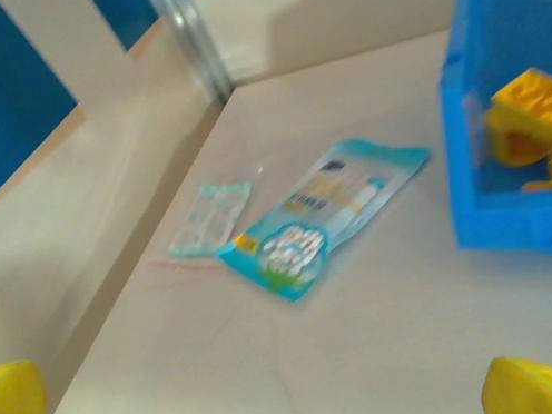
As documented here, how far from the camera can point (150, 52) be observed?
55.0 cm

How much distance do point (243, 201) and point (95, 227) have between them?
16.0 centimetres

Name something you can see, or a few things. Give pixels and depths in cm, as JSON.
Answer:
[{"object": "tray", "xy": [522, 226], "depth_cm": 23.3}, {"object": "larger packet", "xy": [327, 226], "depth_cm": 33.6}, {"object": "yellow lego", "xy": [550, 109], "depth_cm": 28.0}]

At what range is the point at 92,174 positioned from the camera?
0.448 meters

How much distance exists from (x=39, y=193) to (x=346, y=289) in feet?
0.942

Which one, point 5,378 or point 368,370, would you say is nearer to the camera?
point 5,378

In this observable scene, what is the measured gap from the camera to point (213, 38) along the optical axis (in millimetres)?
624

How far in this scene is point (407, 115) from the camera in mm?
421

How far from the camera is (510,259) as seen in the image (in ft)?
0.893

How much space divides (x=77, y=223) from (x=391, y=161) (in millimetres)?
303

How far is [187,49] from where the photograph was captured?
24.14 inches

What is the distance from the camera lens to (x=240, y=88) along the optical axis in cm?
62.7

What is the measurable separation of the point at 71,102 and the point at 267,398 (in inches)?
13.49

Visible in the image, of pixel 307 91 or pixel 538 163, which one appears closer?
pixel 538 163

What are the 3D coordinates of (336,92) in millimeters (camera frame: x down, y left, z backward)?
(-130, -69, -505)

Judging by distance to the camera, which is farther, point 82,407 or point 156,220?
point 156,220

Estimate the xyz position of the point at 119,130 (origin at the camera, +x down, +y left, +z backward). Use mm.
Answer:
(-86, 177, -489)

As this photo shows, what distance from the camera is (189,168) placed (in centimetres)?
51.6
